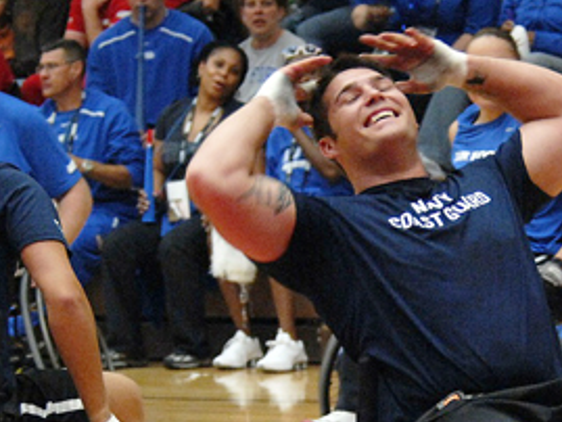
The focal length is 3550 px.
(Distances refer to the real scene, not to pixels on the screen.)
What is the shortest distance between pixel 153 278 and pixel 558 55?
2378 mm

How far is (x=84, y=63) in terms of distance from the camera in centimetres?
1759

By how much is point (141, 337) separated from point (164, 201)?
2.39ft

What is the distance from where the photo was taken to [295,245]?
5.77 meters

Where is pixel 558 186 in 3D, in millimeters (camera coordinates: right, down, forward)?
(483, -42, 6164)

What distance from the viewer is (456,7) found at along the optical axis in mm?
15999

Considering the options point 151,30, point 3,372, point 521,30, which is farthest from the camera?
point 151,30

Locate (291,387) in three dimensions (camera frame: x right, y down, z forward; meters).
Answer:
(0.04, 0.71, 14.27)

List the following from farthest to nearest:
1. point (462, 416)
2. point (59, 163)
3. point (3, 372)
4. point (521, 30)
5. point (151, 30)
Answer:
point (151, 30) → point (521, 30) → point (59, 163) → point (3, 372) → point (462, 416)

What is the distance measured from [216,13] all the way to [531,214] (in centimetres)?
1175

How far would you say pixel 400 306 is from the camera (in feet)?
18.4

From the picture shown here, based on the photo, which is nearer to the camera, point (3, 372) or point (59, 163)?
point (3, 372)

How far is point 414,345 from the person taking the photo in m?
5.60

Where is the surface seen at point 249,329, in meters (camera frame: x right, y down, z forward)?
(-0.14, 0.52, 15.64)

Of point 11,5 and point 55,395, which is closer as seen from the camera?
point 55,395

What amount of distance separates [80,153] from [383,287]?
34.4 ft

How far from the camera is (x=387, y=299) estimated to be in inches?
222

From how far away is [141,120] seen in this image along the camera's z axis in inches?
659

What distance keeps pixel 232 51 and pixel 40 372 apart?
341 inches

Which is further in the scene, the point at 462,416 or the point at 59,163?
the point at 59,163

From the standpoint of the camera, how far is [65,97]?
1646 centimetres

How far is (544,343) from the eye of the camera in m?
5.71

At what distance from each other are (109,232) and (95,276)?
86cm
